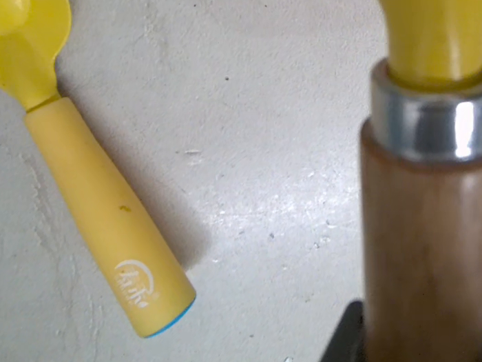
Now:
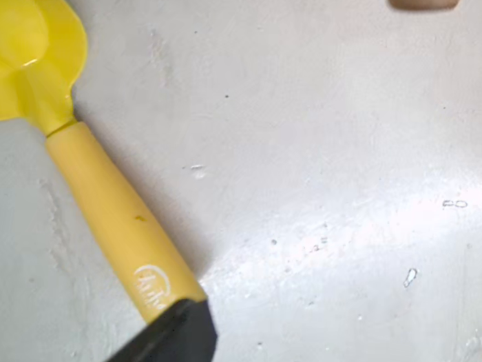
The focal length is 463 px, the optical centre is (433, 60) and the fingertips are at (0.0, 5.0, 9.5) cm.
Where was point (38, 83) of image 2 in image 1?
[17, 53]
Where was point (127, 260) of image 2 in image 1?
[109, 253]
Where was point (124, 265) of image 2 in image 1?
[106, 258]
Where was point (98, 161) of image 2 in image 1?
[82, 143]
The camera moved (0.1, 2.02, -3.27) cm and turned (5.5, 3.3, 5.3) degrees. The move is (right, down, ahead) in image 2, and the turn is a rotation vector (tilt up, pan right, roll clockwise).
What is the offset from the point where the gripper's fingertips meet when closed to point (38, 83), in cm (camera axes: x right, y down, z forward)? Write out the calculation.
In image 1: (17, 53)
Lens distortion: small
With the camera's turn undone = (17, 53) rotated by (-5.5, -3.3, -5.3) degrees = (-34, 141)
Shift in x = -34 - 38 = -72 px
Pixels from centre = -34 - 433 = -467 px
Depth = (focal length × move right - pixels from centre × move ahead) / shift = (463 × 0.1 - (-467) × (-3.27)) / (-72) = (46.3 - 1527.09) / (-72) = -1480.79 / (-72) = 20.6 cm
Right of the camera = (x - centre x) × depth / focal length = (38 - 433) × 20.6 / 463 = -17.6 cm
Down from the camera = (y - centre y) × depth / focal length = (83 - 60) × 20.6 / 463 = 1.0 cm
From the fingertips = (right, down, depth) - fingertips = (-17.6, 1.0, 20.6) - (0.0, 5.0, 9.5) = (-17.6, -4.0, 11.1) cm
Between the fingers? no
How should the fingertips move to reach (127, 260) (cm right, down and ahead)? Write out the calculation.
In image 1: (109, 253)
Lens distortion: small
With the camera's turn undone = (109, 253) rotated by (-5.5, -3.3, -5.3) degrees = (73, 352)
Shift in y = 352 - 260 = 92 px
Pixels from centre = 352 - 60 = 292 px
Depth = (focal length × move down - pixels from centre × move ahead) / shift = (463 × 2.02 - 292 × (-3.27)) / 92 = (935.26 - (-954.84)) / 92 = 1890.1 / 92 = 20.5 cm
Right of the camera ≈ -13.6 cm
Down from the camera ≈ 8.3 cm
From the fingertips = (right, down, depth) - fingertips = (-13.6, 8.3, 20.5) - (0.0, 5.0, 9.5) = (-13.6, 3.3, 11.0) cm
Between the fingers? no
